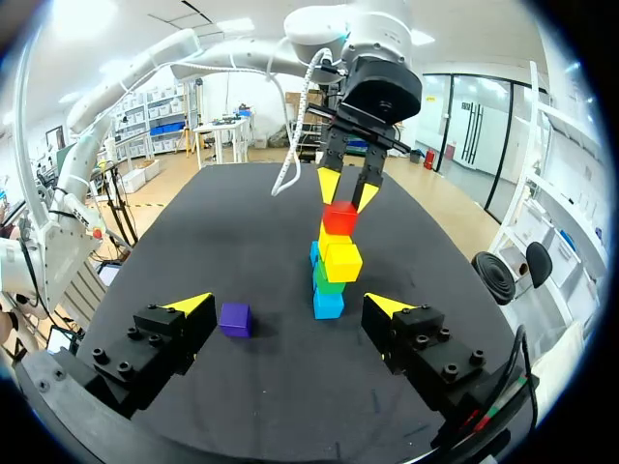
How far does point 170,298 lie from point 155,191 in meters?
2.659

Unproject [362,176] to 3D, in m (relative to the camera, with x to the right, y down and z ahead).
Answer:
(0.076, -0.056, 0.222)

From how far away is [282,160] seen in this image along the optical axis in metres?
3.231

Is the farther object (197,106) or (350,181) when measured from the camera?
(197,106)

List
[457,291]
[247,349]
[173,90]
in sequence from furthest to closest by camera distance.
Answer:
1. [173,90]
2. [457,291]
3. [247,349]

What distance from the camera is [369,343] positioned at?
0.657 feet

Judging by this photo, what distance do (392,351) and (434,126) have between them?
5.111 m

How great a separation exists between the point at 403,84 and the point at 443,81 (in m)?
5.032

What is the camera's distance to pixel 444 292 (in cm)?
25.6

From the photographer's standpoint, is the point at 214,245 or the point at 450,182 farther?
the point at 450,182

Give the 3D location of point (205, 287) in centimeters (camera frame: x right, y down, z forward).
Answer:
(-12.7, 8.8, 25.8)

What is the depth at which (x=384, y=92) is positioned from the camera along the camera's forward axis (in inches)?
5.71

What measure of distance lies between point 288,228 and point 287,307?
0.566ft

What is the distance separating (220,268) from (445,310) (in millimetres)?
351

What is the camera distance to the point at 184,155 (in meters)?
3.589

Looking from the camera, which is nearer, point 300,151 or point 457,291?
point 457,291

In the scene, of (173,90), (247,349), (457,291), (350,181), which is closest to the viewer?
(247,349)

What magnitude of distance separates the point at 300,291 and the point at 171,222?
12.17 inches

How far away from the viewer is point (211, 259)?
30.5 centimetres

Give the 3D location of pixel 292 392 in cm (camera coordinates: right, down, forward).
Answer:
(-0.3, 16.7, 15.2)

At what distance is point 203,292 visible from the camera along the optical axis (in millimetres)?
250

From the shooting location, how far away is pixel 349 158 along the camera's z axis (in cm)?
367.6

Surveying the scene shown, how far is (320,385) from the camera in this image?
160 mm
